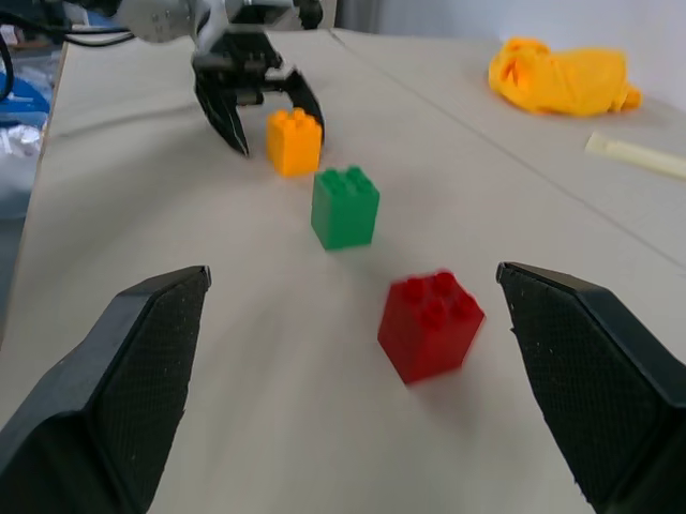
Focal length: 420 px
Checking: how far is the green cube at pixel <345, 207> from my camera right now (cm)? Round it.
25 centimeters

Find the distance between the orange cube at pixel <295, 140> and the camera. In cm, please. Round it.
32 centimeters

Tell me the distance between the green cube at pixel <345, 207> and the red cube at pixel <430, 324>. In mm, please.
100 millimeters

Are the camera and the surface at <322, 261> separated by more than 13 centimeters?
yes

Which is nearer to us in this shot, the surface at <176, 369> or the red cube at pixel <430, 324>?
the surface at <176, 369>

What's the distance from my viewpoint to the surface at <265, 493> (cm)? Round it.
15 centimeters

